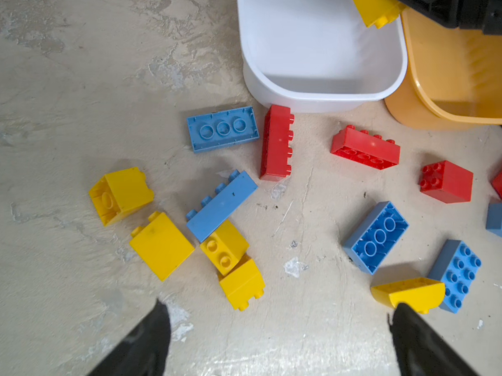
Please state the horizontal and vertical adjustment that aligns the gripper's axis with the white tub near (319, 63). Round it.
4 cm to the right, 4 cm up.
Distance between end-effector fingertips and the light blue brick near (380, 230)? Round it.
~20 cm.
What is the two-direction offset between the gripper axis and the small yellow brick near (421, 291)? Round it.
13 cm to the right, 14 cm down.
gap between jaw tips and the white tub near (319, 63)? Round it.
~27 cm.
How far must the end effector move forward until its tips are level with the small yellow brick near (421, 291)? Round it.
~12 cm.
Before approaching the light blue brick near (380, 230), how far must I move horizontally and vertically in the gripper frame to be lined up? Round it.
9 cm to the right, 9 cm down.
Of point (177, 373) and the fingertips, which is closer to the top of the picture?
The fingertips.
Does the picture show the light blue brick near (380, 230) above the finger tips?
Yes.
